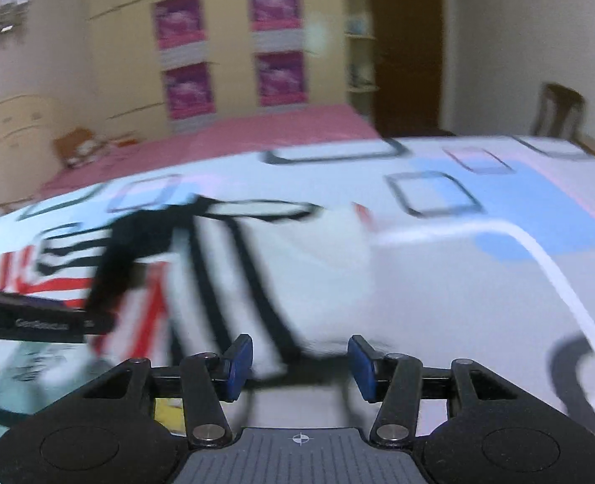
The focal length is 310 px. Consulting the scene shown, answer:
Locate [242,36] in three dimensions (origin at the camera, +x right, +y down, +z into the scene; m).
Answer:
(-0.430, -1.615, 2.043)

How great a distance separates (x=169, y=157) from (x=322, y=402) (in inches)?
63.39

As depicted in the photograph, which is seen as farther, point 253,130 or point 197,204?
point 253,130

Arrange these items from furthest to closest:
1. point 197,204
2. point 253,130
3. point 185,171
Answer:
point 253,130 → point 185,171 → point 197,204

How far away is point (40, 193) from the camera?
49.64 inches

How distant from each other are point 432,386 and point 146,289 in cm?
24.2

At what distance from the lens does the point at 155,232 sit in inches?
13.40

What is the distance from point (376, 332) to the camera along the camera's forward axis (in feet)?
0.674

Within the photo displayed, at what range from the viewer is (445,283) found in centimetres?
24.2

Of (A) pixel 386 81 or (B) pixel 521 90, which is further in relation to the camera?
(A) pixel 386 81

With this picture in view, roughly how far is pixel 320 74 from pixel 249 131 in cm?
116.1

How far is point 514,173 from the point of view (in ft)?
1.380

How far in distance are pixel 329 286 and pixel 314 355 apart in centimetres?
6.5

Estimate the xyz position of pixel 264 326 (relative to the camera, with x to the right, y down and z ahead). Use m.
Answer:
(-0.024, 0.060, 0.216)

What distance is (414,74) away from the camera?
2734mm

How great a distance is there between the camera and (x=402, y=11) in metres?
2.328

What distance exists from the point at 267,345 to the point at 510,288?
0.686ft

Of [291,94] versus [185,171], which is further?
[291,94]

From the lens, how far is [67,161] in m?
1.549

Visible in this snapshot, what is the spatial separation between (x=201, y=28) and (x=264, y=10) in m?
0.506

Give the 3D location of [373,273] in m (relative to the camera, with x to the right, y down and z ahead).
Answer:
(0.065, 0.026, 0.259)

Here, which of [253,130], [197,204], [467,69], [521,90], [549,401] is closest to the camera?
[549,401]

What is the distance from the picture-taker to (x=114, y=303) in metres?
0.238
